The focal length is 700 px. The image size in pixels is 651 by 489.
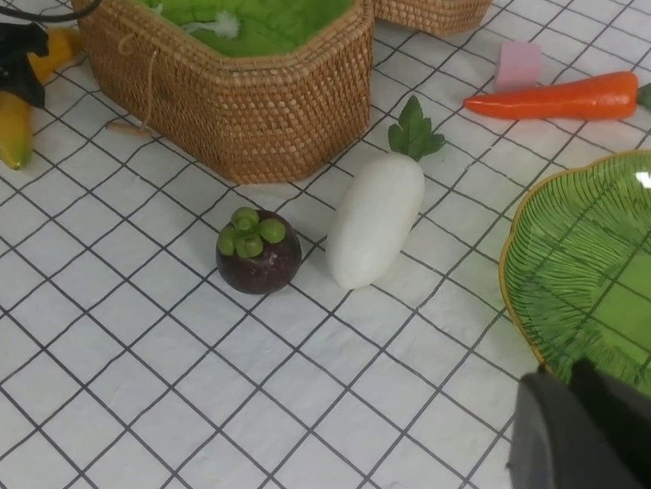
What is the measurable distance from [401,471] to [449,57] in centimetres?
43.1

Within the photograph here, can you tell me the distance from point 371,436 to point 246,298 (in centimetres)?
14.5

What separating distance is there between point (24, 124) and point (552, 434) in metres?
0.623

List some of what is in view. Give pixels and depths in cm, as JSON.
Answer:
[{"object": "banana", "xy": [9, 127], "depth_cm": 61.0}]

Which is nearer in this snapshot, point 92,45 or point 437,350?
point 437,350

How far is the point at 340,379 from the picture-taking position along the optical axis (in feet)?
1.632

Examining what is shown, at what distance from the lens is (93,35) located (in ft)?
2.023

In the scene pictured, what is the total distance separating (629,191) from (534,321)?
5.73 inches

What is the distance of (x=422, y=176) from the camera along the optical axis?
57.0cm

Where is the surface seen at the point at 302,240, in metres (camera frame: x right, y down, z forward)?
(-0.019, -0.003, 0.574)

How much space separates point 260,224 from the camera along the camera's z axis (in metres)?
0.504

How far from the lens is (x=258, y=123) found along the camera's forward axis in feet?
1.783

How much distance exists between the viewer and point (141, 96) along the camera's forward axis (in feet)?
2.043

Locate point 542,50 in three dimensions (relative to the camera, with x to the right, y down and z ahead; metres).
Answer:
(0.218, -0.195, 0.721)

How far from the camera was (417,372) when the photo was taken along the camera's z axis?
0.500m

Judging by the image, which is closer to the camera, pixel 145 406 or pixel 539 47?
pixel 145 406

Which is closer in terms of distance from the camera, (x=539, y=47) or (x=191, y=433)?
(x=191, y=433)

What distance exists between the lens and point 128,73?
612mm
